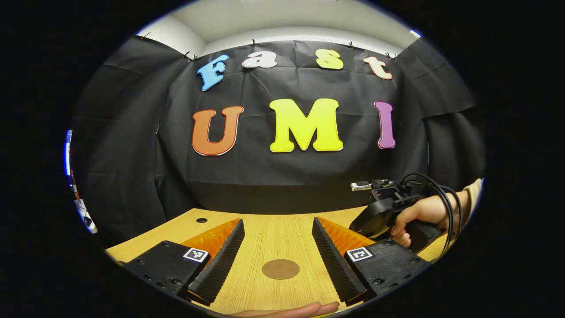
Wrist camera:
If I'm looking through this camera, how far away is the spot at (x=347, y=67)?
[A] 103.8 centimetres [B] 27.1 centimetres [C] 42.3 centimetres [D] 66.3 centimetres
[D]
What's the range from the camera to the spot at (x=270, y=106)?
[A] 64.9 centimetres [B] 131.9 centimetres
[A]
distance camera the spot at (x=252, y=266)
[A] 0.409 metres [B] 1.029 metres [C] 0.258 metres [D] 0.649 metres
[C]
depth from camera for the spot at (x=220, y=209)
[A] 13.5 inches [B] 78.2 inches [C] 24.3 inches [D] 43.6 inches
[C]
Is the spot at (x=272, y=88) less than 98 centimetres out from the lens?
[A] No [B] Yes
[B]
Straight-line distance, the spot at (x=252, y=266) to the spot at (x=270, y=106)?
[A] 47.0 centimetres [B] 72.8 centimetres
[B]
